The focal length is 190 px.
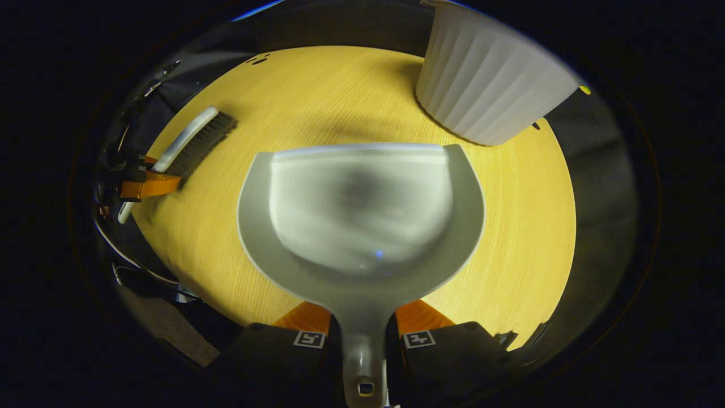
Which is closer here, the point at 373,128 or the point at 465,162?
the point at 465,162

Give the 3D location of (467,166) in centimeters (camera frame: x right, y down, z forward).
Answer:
(9.4, -4.3, 14.1)

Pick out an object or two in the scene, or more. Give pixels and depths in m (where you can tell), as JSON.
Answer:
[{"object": "ribbed white bin", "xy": [486, 85]}, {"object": "dustpan", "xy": [363, 210], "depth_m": 0.163}]

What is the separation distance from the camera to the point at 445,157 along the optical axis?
6.34 inches

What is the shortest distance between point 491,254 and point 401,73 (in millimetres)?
359

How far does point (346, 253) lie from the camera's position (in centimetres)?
15.5

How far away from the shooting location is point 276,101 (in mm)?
217

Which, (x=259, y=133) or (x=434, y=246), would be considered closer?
(x=434, y=246)

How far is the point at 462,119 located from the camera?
0.17m

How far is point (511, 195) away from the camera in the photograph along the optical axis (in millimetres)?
189

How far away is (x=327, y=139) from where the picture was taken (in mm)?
201

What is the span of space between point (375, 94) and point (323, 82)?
0.10 meters

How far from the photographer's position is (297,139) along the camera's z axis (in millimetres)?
200

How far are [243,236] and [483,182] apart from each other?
0.880ft

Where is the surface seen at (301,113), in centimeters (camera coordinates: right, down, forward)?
(-8.7, -15.2, 21.0)

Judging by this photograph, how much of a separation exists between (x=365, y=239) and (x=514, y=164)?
0.26m

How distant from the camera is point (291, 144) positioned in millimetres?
199
